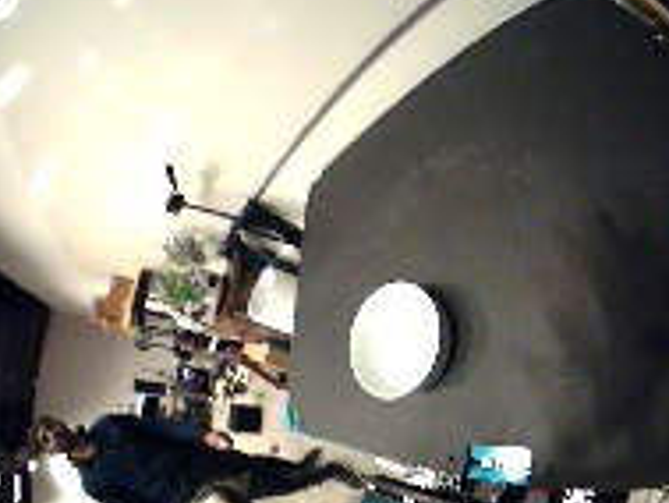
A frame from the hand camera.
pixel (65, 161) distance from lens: 91.4 cm
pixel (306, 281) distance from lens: 85.5 cm
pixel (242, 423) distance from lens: 251.5 cm
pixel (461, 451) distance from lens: 29.8 cm
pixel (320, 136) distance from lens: 95.5 cm
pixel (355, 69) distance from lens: 73.0 cm
